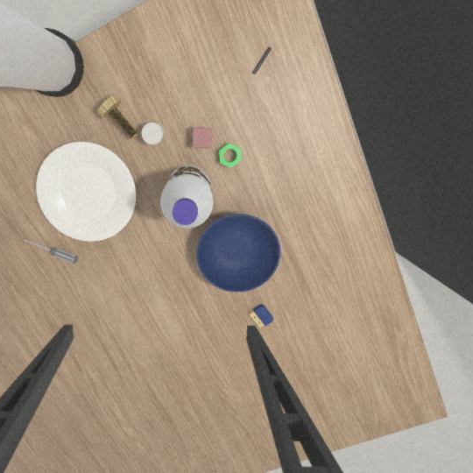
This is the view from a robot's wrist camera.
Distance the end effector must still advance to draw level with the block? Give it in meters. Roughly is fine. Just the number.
0.43
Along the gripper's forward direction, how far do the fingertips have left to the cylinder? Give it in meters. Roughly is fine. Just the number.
0.43
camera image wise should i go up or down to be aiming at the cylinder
up
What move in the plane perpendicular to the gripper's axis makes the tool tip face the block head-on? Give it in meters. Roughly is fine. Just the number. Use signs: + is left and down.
(-0.03, -0.06)
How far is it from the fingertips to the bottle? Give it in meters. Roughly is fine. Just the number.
0.30
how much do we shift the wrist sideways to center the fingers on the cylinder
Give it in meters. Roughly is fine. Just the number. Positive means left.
0.04
